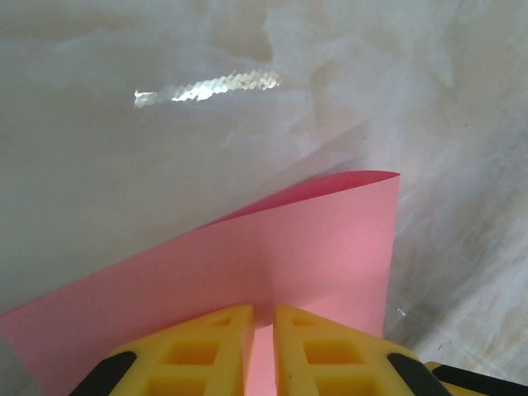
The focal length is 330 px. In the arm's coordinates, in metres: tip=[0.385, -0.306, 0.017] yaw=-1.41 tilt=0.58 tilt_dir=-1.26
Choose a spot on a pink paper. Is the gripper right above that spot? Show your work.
Pink paper: pixel (308, 247)
Where the gripper would land: (261, 318)
Offset right in the image ≈ 0.015 m
Offset up in the image ≈ 0.020 m
Image right, in the arm's axes = (cos(yaw), sin(yaw)) = (cos(-1.41), sin(-1.41)) = (0.160, -0.987)
Image up, in the arm's axes = (-sin(yaw), cos(yaw)) = (0.987, 0.160)
Move = offset right * image right + offset up * image up = 0.015 * (0.160, -0.987) + 0.020 * (0.987, 0.160) = (0.022, -0.012) m
Target = tip + move = (0.385, -0.306) + (0.022, -0.012) = (0.407, -0.318) m
Distance to move = sqrt(0.022^2 + (-0.012)^2) = 0.025 m
Lined up (within 0.02 m)? 0.025 >= 0.02, so no
